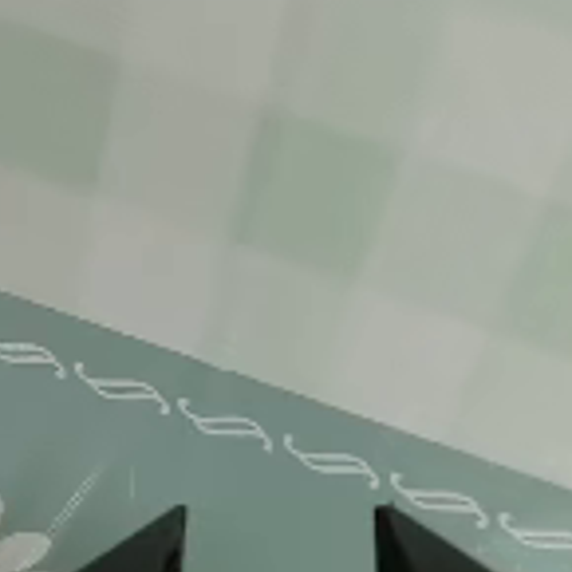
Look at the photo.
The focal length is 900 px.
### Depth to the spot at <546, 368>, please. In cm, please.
25.7 centimeters

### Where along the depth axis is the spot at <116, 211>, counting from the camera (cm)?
26.6 centimeters

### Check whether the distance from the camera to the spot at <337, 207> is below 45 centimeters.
Yep

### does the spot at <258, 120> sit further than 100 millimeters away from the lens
Yep

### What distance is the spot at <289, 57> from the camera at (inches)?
9.5 inches

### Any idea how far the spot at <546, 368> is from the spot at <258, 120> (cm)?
10.7 centimeters

